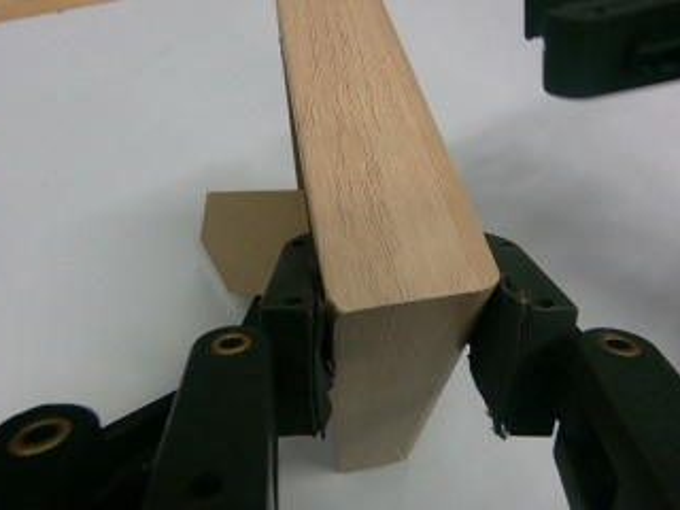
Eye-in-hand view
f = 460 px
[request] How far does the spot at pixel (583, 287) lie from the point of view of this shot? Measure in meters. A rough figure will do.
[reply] 0.23 m.
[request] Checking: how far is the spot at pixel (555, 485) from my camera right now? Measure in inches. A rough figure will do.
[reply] 7 in.
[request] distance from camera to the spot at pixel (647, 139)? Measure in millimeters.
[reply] 323 mm.
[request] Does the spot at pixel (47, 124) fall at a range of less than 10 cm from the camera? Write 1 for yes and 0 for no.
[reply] 0
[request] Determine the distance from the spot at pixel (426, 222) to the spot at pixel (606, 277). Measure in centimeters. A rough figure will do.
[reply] 21 cm.
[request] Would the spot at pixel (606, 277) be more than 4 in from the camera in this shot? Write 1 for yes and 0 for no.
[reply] 1
